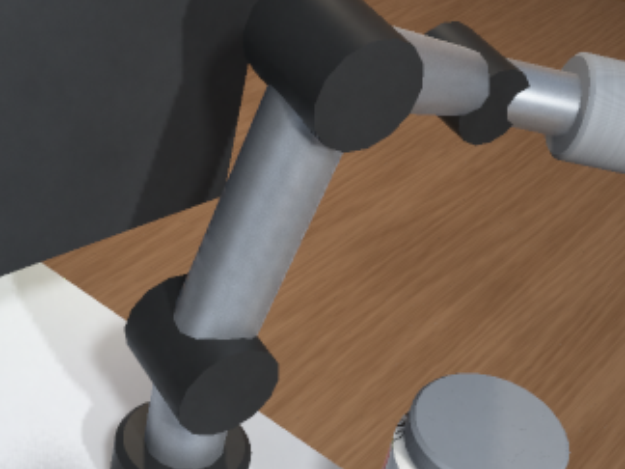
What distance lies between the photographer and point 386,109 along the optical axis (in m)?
0.539

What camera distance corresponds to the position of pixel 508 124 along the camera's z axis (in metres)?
0.806

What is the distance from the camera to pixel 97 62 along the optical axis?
0.584m

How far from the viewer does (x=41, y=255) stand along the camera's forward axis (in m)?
0.631

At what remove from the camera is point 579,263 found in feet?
6.730

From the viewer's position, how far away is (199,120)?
658 millimetres

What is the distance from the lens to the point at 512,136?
2335mm

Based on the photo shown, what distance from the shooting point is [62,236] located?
634 mm
